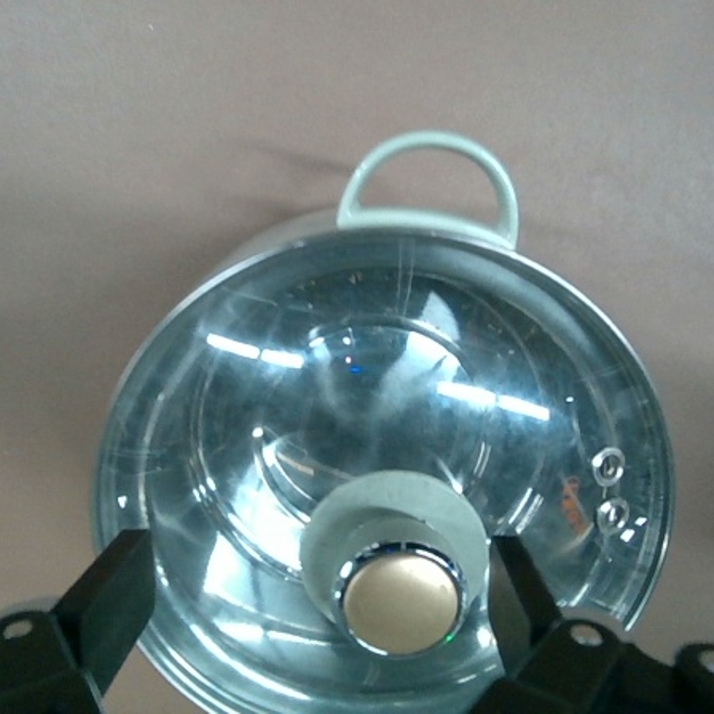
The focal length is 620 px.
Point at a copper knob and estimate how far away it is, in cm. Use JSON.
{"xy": [399, 601], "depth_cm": 19.7}
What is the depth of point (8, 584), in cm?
40.4
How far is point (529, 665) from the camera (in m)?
0.097
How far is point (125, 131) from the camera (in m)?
0.344
